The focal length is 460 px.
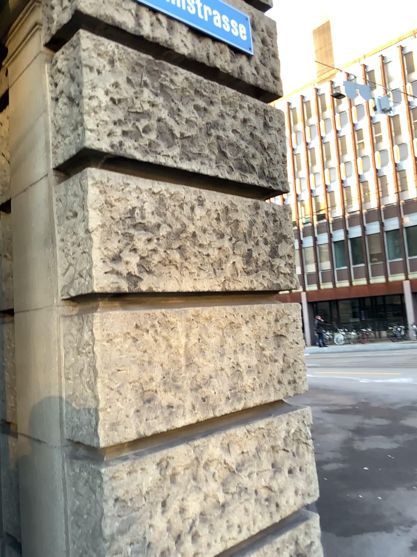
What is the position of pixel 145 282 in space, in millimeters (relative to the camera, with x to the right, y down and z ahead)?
(-231, 39, 1710)

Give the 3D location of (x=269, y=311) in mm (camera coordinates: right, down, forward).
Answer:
(289, 181, 2150)

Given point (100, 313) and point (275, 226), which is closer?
point (100, 313)

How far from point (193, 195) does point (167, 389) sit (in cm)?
79

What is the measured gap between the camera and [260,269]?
215cm

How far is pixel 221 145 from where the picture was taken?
6.84ft

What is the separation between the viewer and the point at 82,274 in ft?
5.27

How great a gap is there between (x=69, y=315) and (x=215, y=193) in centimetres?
81

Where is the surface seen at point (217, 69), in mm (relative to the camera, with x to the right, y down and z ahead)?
(44, -936, 2127)

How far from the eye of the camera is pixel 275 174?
2.31m

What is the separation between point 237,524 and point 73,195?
1.43 metres

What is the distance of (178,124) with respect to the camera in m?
1.93

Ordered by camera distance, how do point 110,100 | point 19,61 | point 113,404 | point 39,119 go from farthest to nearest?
point 19,61 > point 39,119 > point 110,100 > point 113,404

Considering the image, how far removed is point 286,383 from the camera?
222 centimetres

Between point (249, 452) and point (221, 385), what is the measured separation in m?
0.33

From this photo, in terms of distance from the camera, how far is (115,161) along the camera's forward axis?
176 centimetres

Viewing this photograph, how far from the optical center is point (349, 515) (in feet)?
12.4

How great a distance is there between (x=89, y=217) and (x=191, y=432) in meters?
0.92

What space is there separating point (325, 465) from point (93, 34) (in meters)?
4.71

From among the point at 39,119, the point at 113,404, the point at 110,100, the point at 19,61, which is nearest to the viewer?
the point at 113,404

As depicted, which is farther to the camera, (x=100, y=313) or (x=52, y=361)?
(x=52, y=361)

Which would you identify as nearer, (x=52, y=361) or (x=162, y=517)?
(x=162, y=517)

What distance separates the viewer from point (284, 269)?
2.26 m
